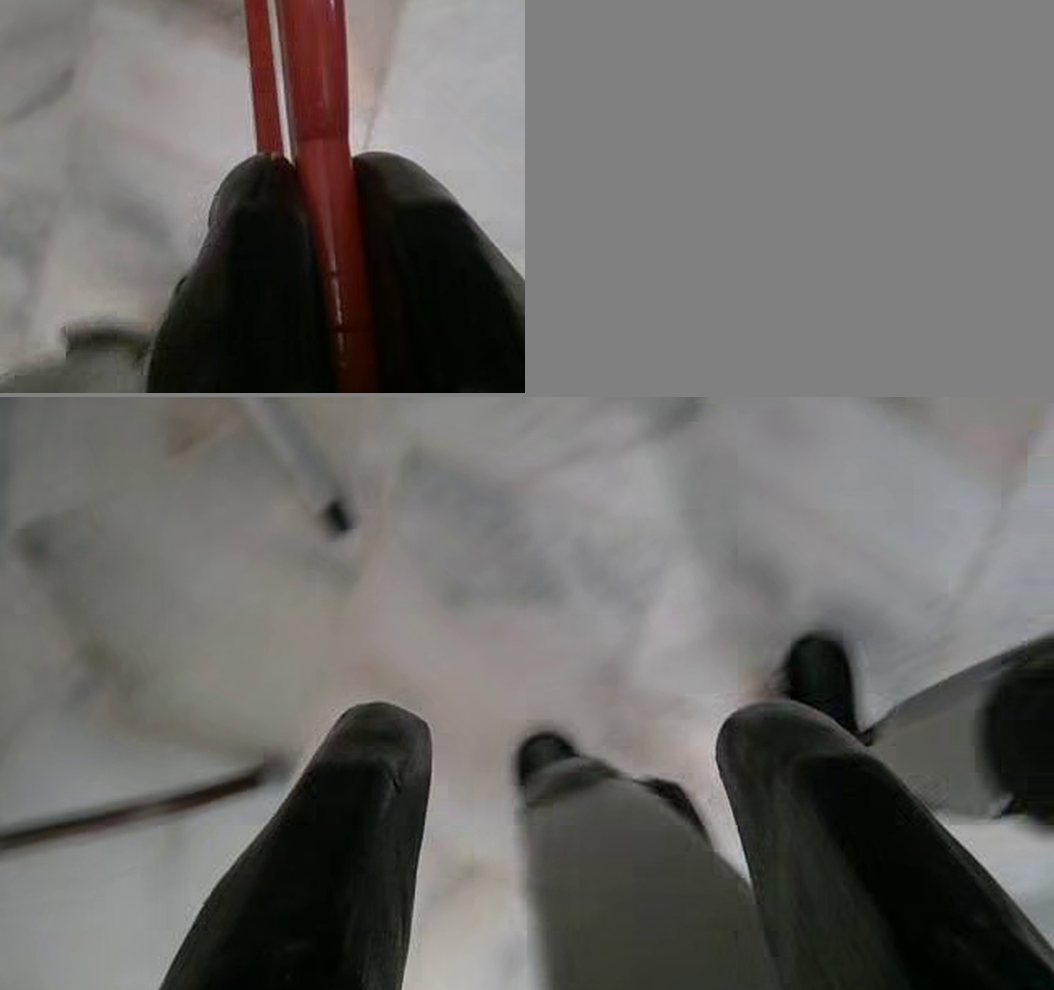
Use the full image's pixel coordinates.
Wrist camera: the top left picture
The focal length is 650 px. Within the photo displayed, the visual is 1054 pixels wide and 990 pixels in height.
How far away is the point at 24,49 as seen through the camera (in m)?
0.68

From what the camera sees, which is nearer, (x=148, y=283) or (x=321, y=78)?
(x=321, y=78)

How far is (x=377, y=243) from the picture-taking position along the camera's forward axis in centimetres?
7.3

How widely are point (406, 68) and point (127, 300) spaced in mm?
364

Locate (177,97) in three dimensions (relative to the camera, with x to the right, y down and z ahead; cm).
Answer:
(-8.8, -10.2, 65.7)

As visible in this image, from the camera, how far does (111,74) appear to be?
0.67m

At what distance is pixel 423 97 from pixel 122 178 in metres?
0.31

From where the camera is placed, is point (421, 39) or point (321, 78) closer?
point (321, 78)

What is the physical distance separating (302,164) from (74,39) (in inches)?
25.64

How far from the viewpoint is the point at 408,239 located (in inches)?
2.74

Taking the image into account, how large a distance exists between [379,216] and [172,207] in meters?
0.59

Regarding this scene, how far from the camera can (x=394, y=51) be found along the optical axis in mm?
645

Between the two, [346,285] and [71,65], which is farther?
[71,65]

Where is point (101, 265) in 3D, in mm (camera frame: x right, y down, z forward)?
(-164, 71, 662)

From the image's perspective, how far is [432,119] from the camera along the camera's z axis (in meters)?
0.64

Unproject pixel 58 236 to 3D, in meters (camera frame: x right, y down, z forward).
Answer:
(-0.212, 0.042, 0.667)

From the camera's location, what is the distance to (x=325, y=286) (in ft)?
0.23

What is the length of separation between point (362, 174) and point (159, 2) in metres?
0.63

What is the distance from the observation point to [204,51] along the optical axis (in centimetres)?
65.6

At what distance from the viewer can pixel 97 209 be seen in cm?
66.4

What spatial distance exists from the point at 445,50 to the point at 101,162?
0.36m
